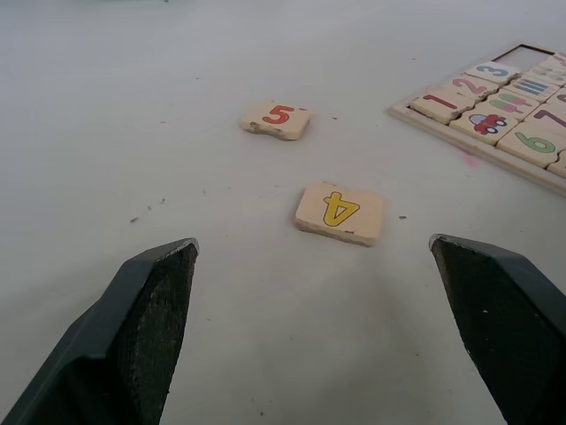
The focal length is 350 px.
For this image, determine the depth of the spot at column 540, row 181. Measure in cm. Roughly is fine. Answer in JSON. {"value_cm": 17}
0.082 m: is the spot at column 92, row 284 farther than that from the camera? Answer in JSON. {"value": true}
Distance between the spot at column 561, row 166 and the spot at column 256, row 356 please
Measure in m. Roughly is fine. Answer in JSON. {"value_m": 0.18}
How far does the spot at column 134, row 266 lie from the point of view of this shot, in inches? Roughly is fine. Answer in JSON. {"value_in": 3}
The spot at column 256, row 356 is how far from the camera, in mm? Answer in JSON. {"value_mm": 107}
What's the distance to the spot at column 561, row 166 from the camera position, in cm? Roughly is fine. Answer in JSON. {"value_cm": 17}
